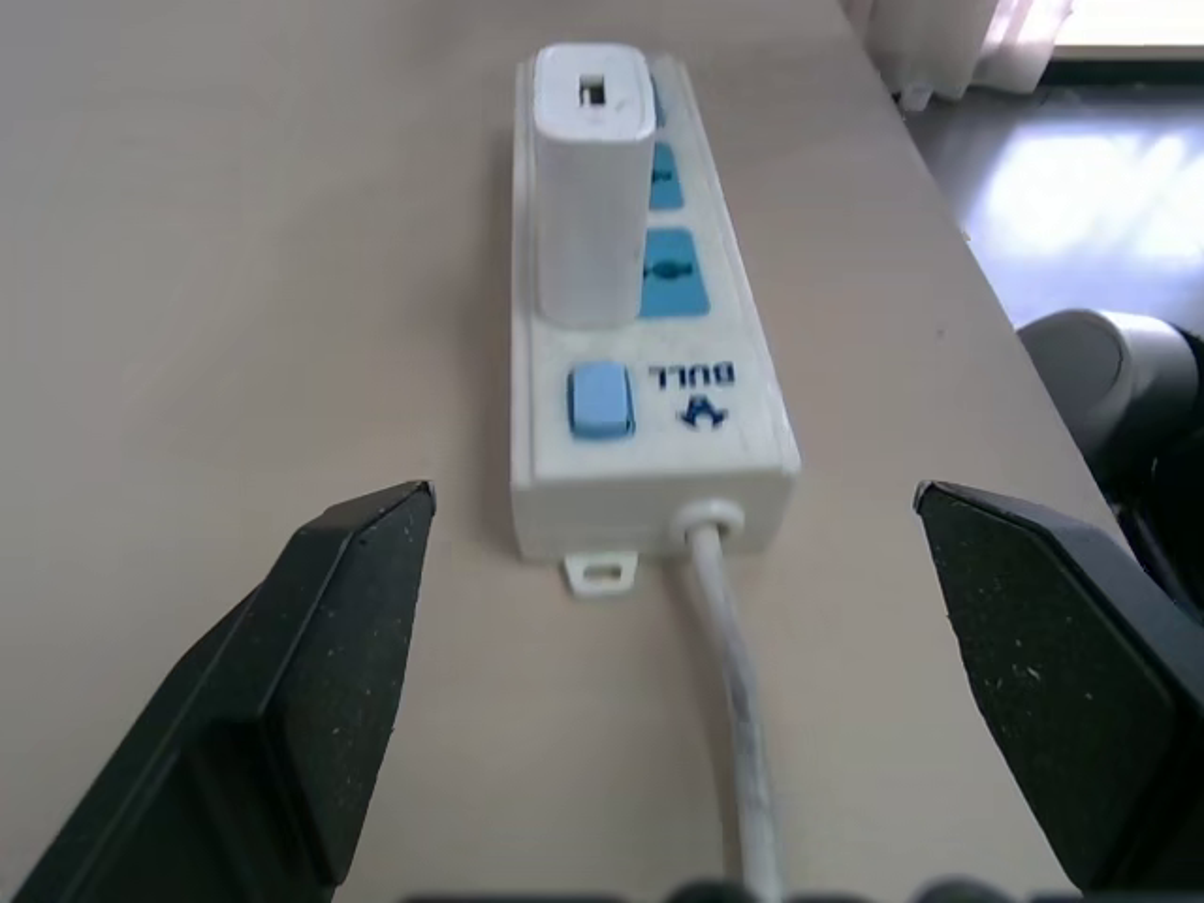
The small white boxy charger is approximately 0.024 m in width.
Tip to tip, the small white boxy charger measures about 0.057 m.
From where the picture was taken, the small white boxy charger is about 0.136 m away.
